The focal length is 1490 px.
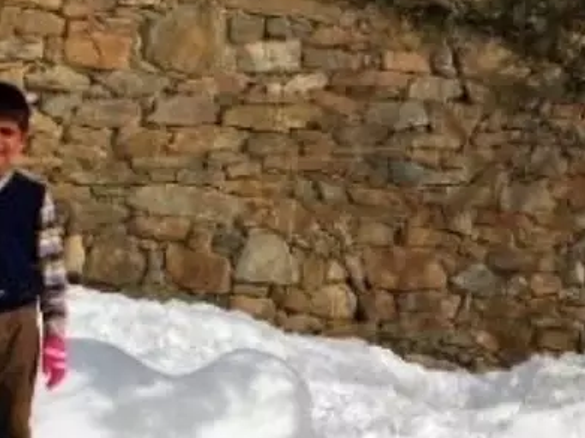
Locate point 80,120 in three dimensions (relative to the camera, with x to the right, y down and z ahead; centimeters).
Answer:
(-116, -54, 827)

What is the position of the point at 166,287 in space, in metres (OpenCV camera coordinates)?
(-0.70, 0.39, 8.34)

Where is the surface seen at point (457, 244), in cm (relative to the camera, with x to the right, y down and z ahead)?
(95, 15, 850)

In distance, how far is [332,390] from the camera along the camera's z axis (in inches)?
294

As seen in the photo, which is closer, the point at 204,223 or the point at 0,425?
the point at 0,425

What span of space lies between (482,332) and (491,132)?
1155mm

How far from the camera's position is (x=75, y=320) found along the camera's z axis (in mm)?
7645

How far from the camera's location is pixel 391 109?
8.41m

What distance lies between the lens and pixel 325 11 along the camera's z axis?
837 cm

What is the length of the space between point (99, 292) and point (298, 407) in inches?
132

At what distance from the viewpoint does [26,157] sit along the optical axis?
27.0 feet

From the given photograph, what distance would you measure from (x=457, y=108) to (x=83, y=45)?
6.90ft

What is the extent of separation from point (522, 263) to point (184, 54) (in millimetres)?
2252

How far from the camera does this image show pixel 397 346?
8508mm

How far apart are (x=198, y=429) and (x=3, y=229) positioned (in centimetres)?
95

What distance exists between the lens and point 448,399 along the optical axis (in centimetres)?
780

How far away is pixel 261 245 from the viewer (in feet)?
27.4

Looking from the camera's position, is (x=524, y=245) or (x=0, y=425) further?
(x=524, y=245)

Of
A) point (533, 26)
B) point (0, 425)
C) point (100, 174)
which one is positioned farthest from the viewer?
point (100, 174)

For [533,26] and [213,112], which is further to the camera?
[213,112]

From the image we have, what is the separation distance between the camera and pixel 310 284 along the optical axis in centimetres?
842

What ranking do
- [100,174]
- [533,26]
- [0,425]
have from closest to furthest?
[0,425] → [533,26] → [100,174]

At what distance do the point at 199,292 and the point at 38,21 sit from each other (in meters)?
1.71
